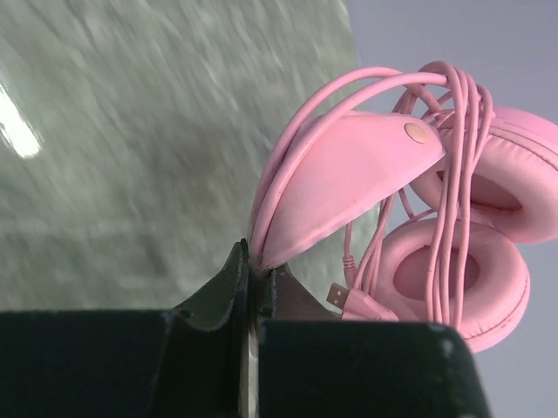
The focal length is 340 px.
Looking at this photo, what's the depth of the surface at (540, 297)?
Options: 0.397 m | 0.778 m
0.397 m
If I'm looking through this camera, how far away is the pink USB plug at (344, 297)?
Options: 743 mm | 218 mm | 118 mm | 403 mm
218 mm
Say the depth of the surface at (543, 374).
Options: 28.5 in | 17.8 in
17.8 in
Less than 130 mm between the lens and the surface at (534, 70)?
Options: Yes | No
No
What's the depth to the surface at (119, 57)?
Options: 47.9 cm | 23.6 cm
23.6 cm
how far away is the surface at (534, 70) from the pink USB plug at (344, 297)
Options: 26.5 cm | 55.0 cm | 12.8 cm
26.5 cm
